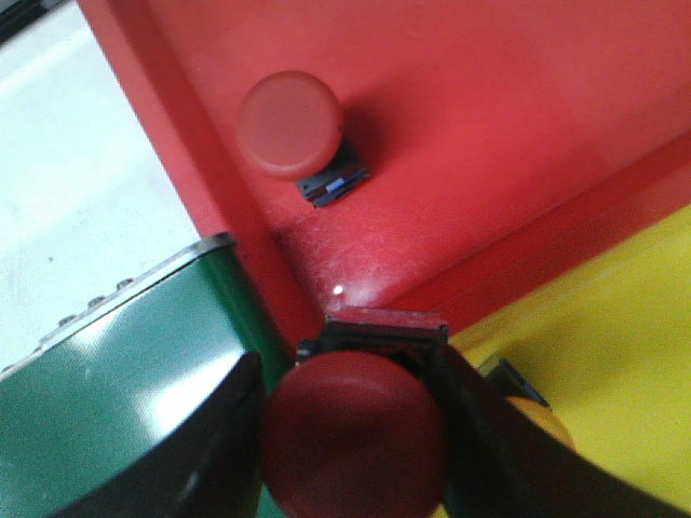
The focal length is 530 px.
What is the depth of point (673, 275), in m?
0.235
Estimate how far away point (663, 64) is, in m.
0.239
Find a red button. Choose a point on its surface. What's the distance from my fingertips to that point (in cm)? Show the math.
Where the fingertips would meet: at (355, 392), depth ≈ 11.7 cm
Red button: at (356, 441), depth ≈ 9.3 cm
Forward = object depth - fingertip depth = 9.3 - 11.7 = -2.4 cm
Right of the fingertips ≈ 0.0 cm
Down from the fingertips ≈ 0.2 cm
Distance = sqrt(forward^2 + right^2 + down^2) = sqrt((-2.4)^2 + 0.0^2 + 0.2^2) = 2.4 cm
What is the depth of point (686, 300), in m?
0.234
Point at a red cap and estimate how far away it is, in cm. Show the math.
Location: (288, 128)
Edges: (269, 175), (311, 76)
Apparent size = sqrt((311 - 269)^2 + (175 - 76)^2) = 108 px
Physical size ≈ 3.8 cm
Distance = focal length * physical size / apparent size = 530 * 3.8 / 108 = 18.6 cm
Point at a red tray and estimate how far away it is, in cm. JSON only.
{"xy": [519, 128], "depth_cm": 24.6}
